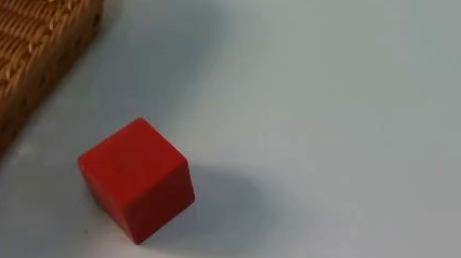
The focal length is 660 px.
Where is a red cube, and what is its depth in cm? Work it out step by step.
Pixel: (136, 175)
Opposite edges: (108, 137), (171, 218)
Size in the image = sqrt((171 - 108)^2 + (218 - 137)^2) = 103 px
Actual size ≈ 6.9 cm
Depth = focal length * actual size / size in the image = 660 * 6.9 / 103 = 44.2 cm
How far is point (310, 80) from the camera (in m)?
0.536
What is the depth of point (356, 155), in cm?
48.7
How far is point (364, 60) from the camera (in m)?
0.550
